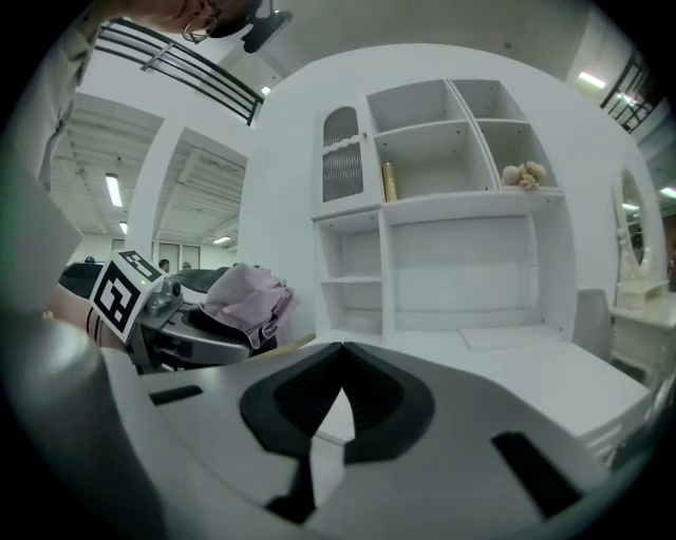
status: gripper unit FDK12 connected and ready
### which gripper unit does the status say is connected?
unit FDK12

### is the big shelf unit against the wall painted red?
no, the shelf unit is white.

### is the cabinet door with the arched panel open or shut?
the cabinet door with the arched panel is shut.

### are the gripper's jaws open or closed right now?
the gripper looks closed, with its tips together.

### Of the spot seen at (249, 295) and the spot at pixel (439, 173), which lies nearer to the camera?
The spot seen at (249, 295)

